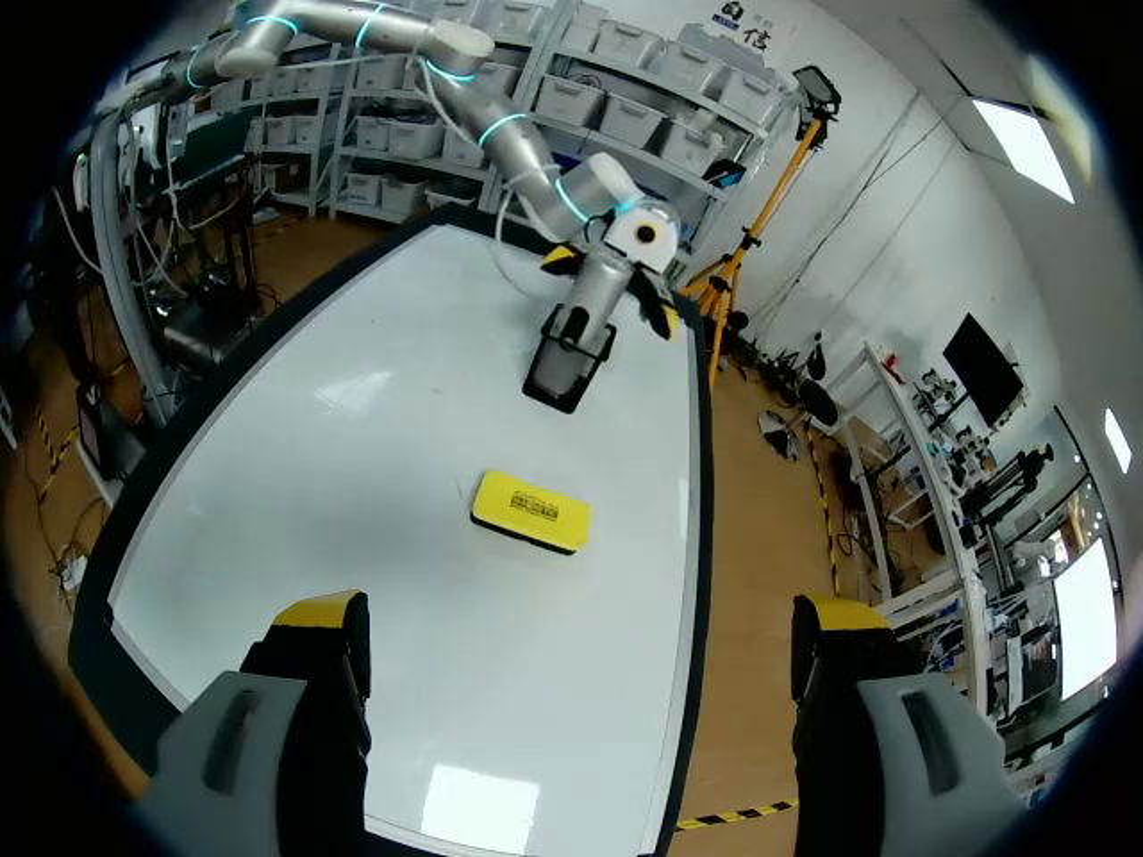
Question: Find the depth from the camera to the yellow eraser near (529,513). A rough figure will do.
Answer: approx. 0.34m

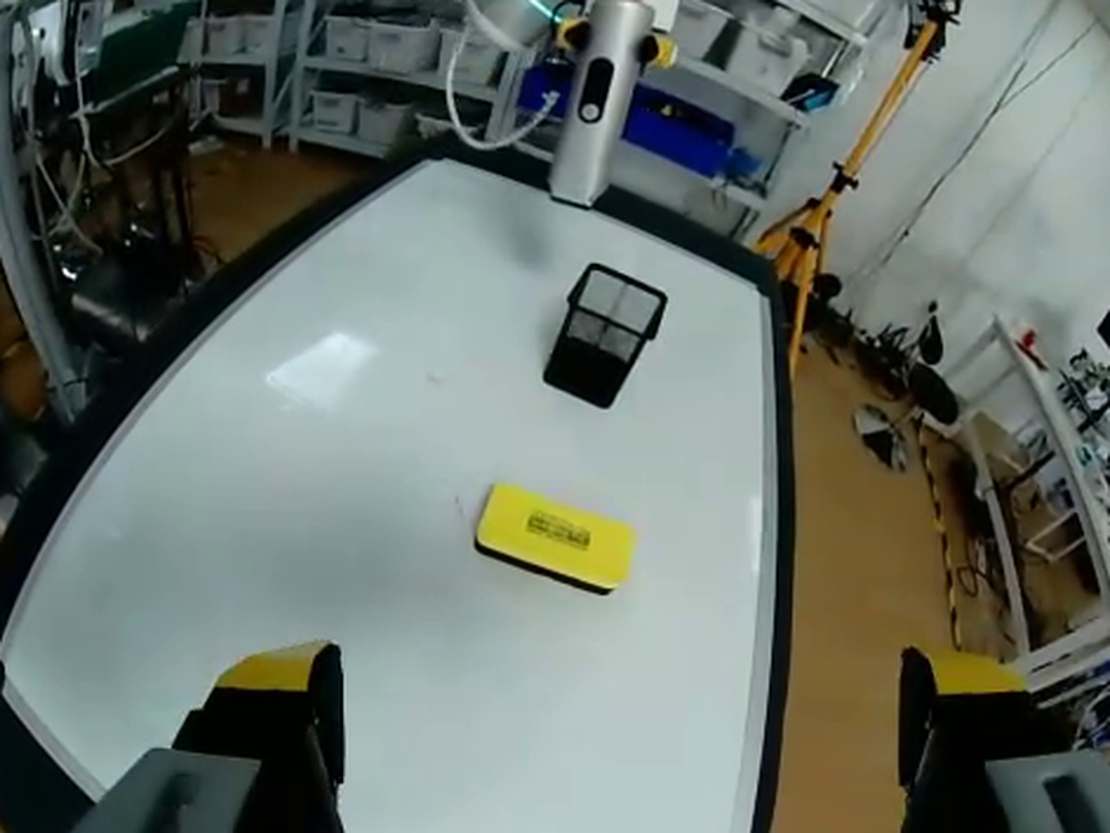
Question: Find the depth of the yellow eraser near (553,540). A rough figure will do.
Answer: approx. 0.34m

